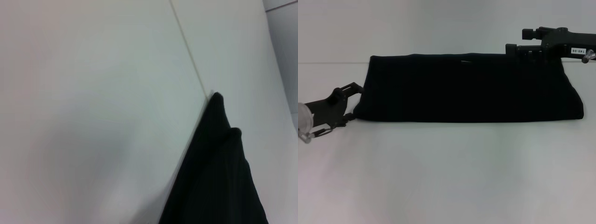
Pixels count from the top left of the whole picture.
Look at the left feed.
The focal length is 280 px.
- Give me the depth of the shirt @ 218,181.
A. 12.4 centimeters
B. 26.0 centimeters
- B
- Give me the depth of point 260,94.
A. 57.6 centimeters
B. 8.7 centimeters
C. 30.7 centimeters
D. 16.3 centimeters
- A
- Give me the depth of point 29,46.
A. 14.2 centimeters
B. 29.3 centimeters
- A
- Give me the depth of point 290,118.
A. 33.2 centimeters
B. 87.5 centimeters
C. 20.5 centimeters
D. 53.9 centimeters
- B
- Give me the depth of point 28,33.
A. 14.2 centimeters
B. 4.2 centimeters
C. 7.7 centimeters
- A
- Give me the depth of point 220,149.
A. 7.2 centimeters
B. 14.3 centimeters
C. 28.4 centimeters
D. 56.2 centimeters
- C
